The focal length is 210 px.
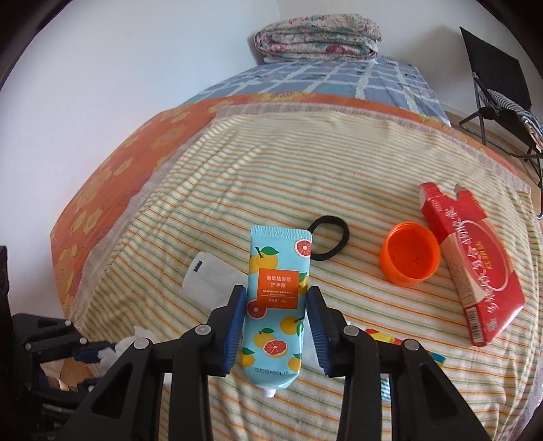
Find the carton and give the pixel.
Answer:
[472,271]

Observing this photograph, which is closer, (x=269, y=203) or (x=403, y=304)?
(x=403, y=304)

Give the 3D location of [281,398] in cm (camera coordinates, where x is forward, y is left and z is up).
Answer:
(10.8, -0.5, -10.8)

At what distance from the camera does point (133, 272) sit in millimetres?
188

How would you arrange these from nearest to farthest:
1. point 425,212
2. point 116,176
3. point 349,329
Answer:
point 349,329
point 425,212
point 116,176

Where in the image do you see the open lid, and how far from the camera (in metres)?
(409,253), 0.142 metres

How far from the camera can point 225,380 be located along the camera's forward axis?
120mm

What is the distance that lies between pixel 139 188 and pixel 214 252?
23.6 centimetres

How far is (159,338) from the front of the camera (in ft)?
0.476

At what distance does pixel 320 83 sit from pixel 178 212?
24.07 inches

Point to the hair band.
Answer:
(328,243)

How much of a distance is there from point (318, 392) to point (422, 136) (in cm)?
34.3

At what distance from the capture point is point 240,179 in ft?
0.758

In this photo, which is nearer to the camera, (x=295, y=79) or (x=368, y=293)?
(x=368, y=293)

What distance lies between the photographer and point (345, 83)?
0.499m

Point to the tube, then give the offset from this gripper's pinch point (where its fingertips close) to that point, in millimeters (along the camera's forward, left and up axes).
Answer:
[277, 305], offset (-25, -1, 0)

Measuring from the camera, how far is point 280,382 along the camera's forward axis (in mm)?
95

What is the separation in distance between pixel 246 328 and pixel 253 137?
264 millimetres

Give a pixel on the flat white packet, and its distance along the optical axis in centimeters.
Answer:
[210,282], 15.3 centimeters

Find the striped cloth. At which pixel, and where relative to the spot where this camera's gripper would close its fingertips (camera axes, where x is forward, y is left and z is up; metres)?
(305, 163), offset (0.098, -0.036, 0.120)

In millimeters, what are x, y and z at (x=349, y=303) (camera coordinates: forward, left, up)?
(138, -55, -48)

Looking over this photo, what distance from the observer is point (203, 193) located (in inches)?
9.08

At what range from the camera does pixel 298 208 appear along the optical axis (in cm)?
19.3
